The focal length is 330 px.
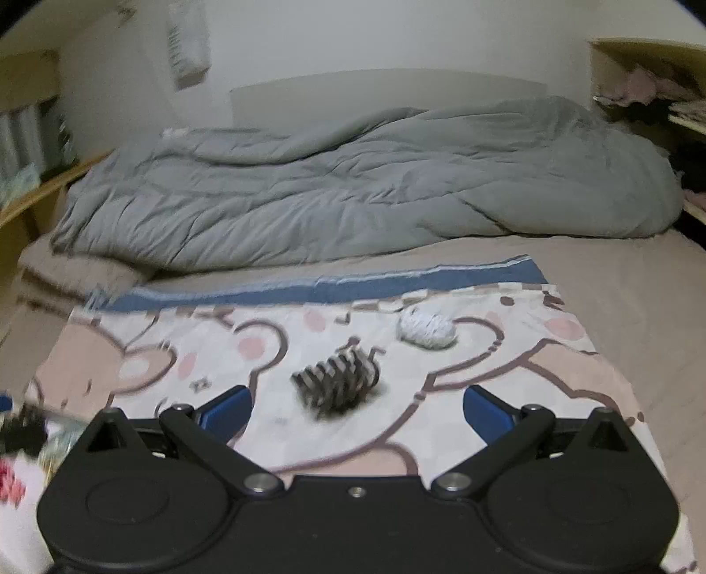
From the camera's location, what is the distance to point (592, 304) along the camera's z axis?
0.462 meters

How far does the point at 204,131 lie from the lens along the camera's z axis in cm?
88.7

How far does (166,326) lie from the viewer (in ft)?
1.652

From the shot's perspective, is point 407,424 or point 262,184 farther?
point 262,184

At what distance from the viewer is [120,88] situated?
817 mm

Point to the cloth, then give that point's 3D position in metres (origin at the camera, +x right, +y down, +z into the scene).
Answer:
(508, 380), at (0.180, 0.087, 0.364)

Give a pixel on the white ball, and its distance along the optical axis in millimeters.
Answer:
(427,330), 423 millimeters

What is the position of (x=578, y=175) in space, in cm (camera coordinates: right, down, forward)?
(58.1, -35.2, 68.1)

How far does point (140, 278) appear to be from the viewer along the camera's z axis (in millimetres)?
681

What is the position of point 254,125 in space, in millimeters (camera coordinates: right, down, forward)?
(-368, -644, 992)

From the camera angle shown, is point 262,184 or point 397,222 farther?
point 262,184

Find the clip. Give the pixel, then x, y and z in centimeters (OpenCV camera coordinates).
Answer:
[338, 381], at (-2.4, 8.2, 36.5)

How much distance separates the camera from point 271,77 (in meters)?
0.898

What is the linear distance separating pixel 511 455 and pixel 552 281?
57.0 centimetres

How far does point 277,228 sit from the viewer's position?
0.661m

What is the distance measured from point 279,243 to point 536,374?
53.6cm

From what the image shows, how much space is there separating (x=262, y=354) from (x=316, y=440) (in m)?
0.160

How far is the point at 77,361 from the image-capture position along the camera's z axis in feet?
1.467

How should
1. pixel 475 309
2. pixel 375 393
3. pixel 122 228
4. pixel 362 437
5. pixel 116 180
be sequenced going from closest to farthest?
1. pixel 362 437
2. pixel 375 393
3. pixel 475 309
4. pixel 122 228
5. pixel 116 180

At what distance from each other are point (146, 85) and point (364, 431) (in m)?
1.364
